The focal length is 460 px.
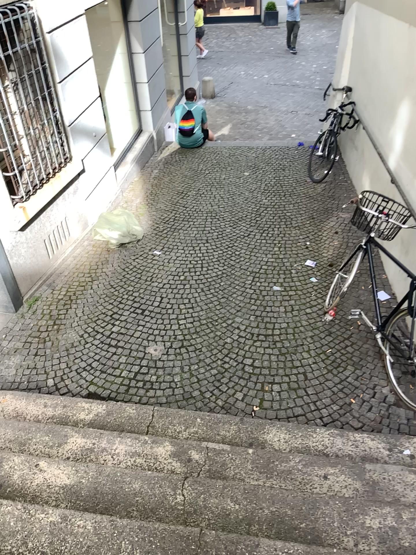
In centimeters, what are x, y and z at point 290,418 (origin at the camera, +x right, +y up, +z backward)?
(55, -96, -301)

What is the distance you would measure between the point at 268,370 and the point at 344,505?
54.5 inches

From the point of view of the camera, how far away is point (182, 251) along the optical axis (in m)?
4.87

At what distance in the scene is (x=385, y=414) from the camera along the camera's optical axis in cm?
306

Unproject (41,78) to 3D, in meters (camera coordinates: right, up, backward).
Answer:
(-1.44, 1.67, -3.97)

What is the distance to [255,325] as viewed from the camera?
3.90 meters

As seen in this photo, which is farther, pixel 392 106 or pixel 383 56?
pixel 383 56

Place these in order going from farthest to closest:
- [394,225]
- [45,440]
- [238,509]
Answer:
[394,225] → [45,440] → [238,509]

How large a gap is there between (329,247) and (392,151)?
116cm

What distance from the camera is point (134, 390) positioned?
10.9ft

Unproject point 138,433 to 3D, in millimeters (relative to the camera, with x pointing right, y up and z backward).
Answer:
(-406, -961, -2723)

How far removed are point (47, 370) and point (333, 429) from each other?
211 cm

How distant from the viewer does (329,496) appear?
2.19 m

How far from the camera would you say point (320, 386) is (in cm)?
331

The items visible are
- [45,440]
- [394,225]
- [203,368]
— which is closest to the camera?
[45,440]

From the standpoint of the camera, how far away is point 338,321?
3861mm

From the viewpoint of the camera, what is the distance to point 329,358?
354 centimetres

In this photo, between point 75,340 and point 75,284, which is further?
point 75,284

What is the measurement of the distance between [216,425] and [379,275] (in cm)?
218

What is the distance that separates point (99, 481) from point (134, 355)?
1.42 metres

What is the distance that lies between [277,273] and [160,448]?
2386mm

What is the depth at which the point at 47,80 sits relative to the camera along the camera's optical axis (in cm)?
404

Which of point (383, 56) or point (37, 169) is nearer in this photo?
point (37, 169)
